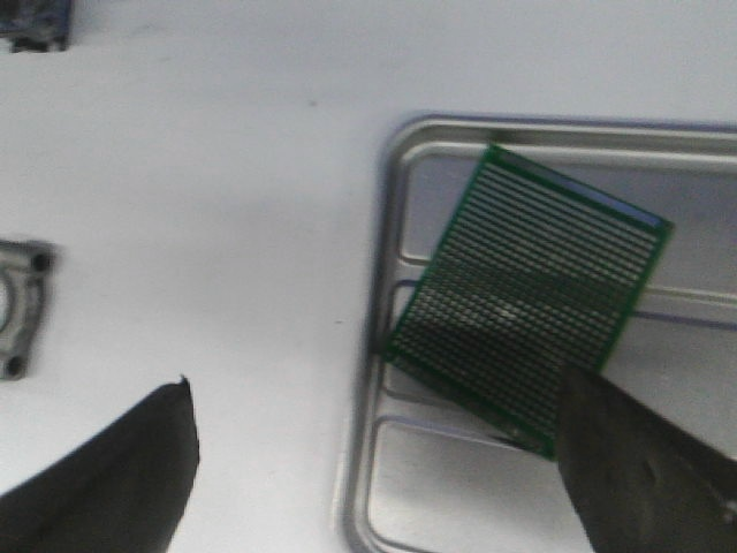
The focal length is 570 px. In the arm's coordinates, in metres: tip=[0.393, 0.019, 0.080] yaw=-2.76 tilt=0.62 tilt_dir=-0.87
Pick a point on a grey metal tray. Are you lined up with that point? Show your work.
Grey metal tray: pixel (439, 484)
Spot straight below the gripper: (425, 410)
Error right in the image ≈ 0.003 m
Error up in the image ≈ -0.023 m
Image right, in the arm's axes = (cos(yaw), sin(yaw)) = (cos(-2.76), sin(-2.76)) = (-0.928, -0.372)
Image up, in the arm's axes = (-sin(yaw), cos(yaw)) = (0.372, -0.928)
Move = error right * image right + error up * image up = 0.003 * (-0.928, -0.372) + (-0.023) * (0.372, -0.928) = (-0.011, 0.020) m
Target = tip + move = (0.393, 0.019) + (-0.011, 0.020) = (0.382, 0.039) m
Distance to move = sqrt((-0.011)^2 + 0.020^2) = 0.023 m
Lined up (within 0.02 m)? 0.023 >= 0.02, so no
